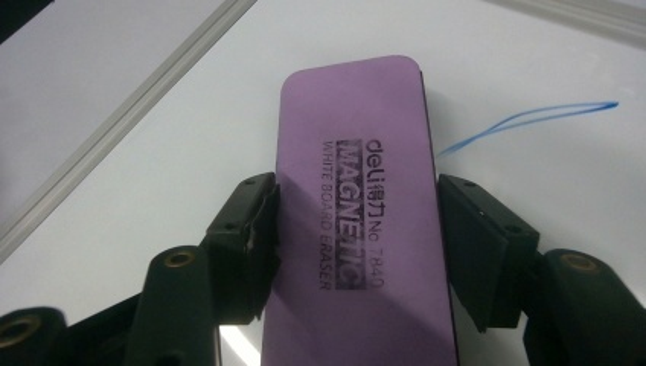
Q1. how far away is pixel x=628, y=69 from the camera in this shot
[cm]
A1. 12.4 cm

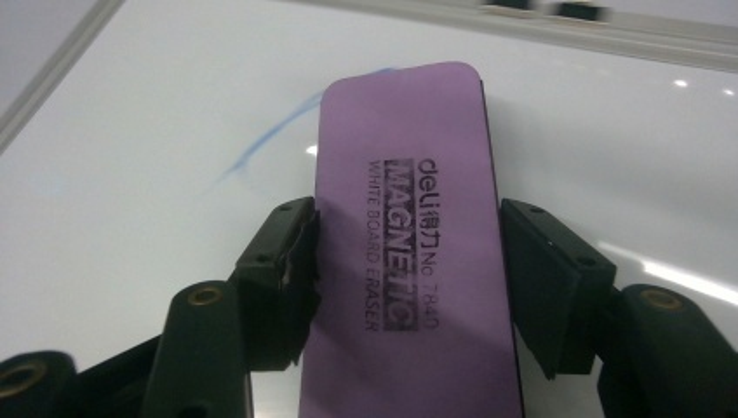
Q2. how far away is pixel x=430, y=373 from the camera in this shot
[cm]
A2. 7.5 cm

